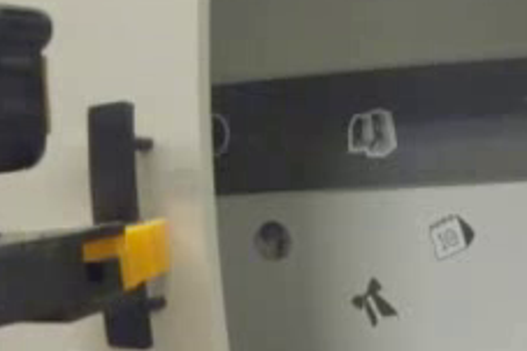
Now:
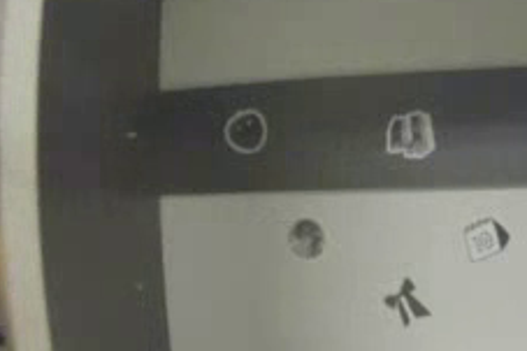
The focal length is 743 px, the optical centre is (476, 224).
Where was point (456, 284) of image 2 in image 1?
[423, 283]
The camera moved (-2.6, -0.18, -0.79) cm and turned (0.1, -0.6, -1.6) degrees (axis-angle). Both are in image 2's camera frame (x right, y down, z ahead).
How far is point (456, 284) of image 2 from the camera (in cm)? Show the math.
Match in image 1: (423, 283)
Lens distortion: too large to triangulate
Depth by eye ≈ 71.2 cm
